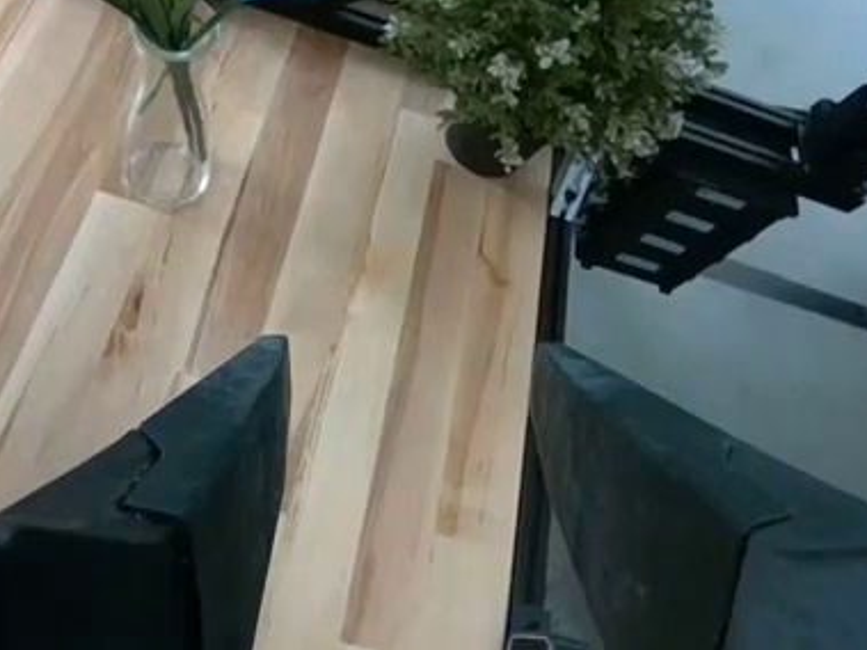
Operator: Up or down, in the image from the gripper's camera, to point the fingers at the bushy green plant @ column 554, row 21?
Robot: up
Operator: In which lateral direction, left or right, does the bushy green plant @ column 554, row 21 sit relative to the gripper?
Robot: right
Operator: By how much should the gripper move forward to bring its tips level with the bushy green plant @ column 554, row 21? A rough figure will do.
Robot: 32 cm
